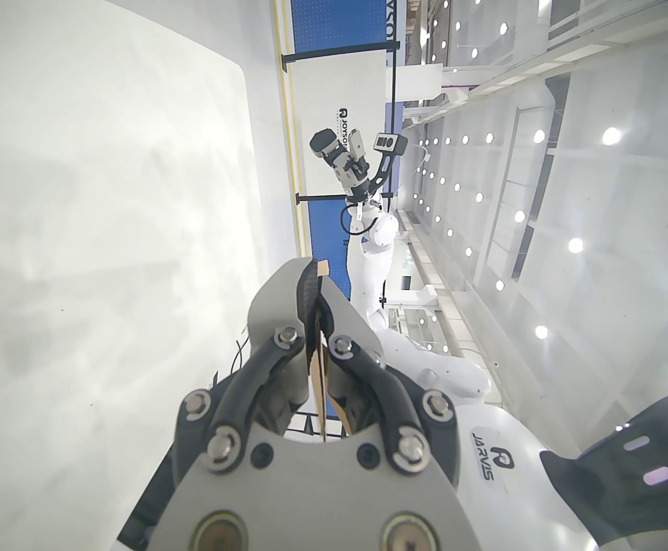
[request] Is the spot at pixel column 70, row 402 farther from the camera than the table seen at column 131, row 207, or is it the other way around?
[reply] The table seen at column 131, row 207.
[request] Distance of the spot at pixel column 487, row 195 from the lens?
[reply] ~531 centimeters.
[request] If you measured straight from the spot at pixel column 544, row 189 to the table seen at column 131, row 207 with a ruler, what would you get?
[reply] ~591 centimeters.
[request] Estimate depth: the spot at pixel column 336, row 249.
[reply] ~345 centimeters.
